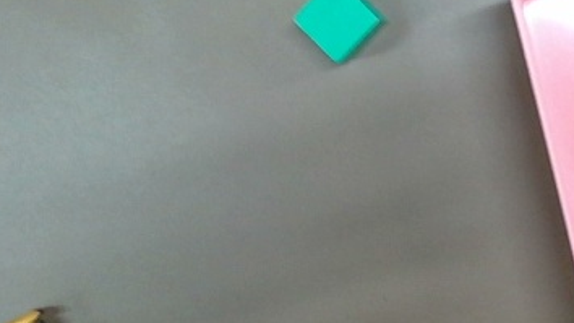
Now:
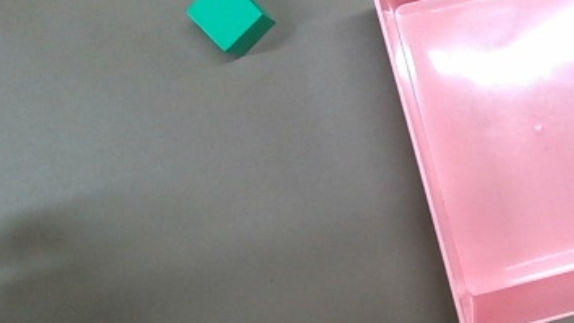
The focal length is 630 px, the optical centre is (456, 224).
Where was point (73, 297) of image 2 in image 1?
[183, 314]
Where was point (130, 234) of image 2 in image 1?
[238, 252]
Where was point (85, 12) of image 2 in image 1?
[180, 16]
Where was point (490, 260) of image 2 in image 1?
out of view
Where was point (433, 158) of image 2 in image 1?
[563, 170]
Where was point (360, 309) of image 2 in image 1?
out of view
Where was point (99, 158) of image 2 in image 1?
[203, 173]
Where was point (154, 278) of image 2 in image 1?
[264, 296]
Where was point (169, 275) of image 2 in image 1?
[279, 293]
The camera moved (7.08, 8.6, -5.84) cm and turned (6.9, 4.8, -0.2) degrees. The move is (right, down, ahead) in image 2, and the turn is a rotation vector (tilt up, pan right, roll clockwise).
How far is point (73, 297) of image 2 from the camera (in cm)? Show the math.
Match in image 1: (183, 314)
Lens distortion: small
Without the rotation = (183, 314) rotated by (-6.9, -4.8, 0.2) degrees = (109, 398)
Parallax in y = 398 - 297 = 101 px
Pixels from centre = 398 - 224 = 174 px
Depth = (focal length · move down - pixels from centre · move ahead) / parallax = (630 · 8.6 - 174 · (-5.84)) / 101 = (5418 - (-1016.16)) / 101 = 6434.16 / 101 = 63.7 cm
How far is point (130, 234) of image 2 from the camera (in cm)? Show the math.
Match in image 1: (238, 252)
Lens distortion: small
Without the rotation = (238, 252) rotated by (-6.9, -4.8, 0.2) degrees = (173, 330)
Parallax in y = 330 - 234 = 96 px
Pixels from centre = 330 - 224 = 106 px
Depth = (focal length · move down - pixels from centre · move ahead) / parallax = (630 · 8.6 - 106 · (-5.84)) / 96 = (5418 - (-619.04)) / 96 = 6037.04 / 96 = 62.9 cm
